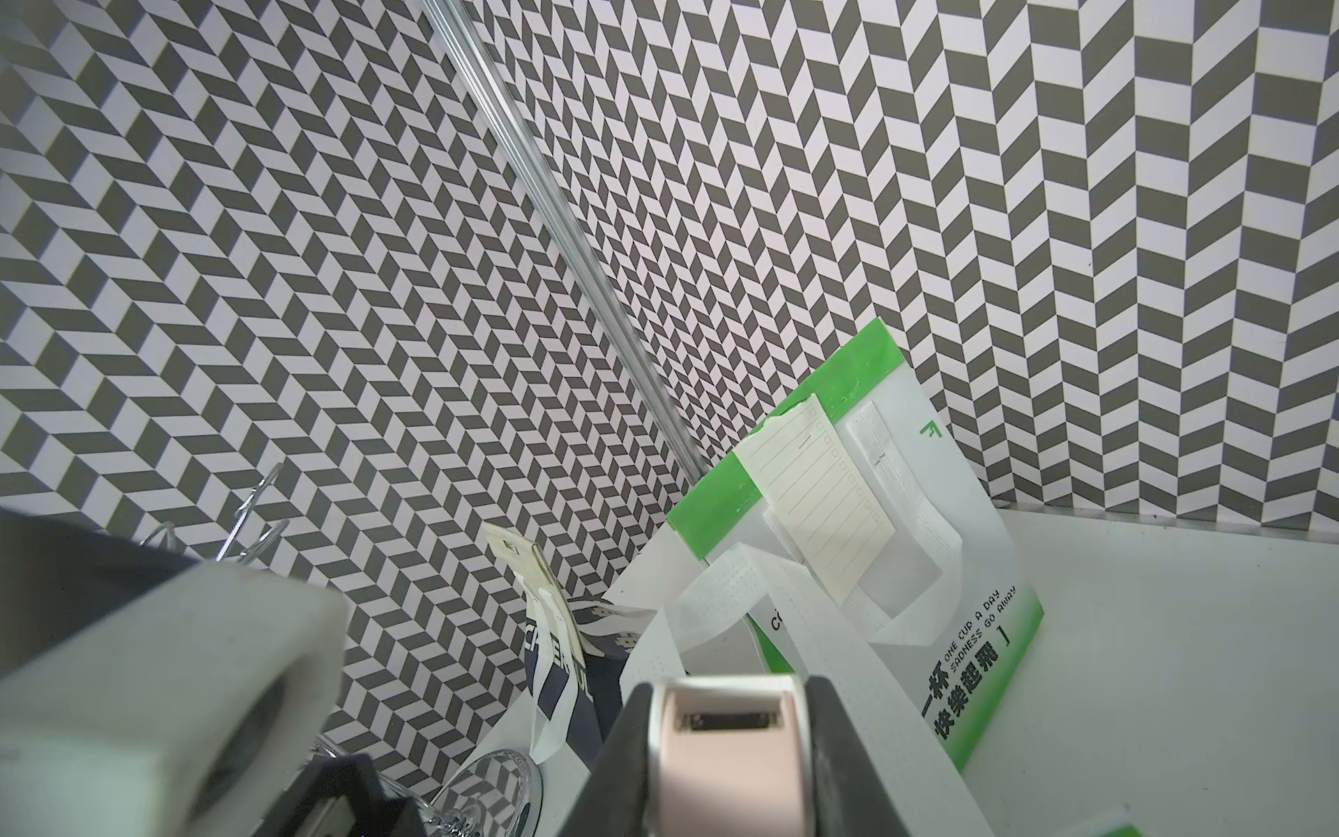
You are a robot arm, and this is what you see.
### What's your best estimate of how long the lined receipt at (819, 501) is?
0.113 metres

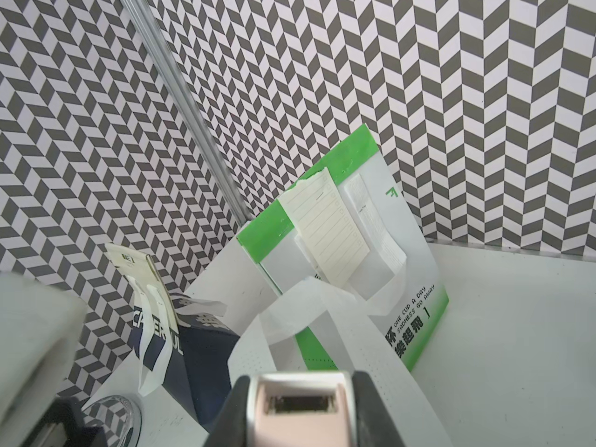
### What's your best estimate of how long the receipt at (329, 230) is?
0.113 metres

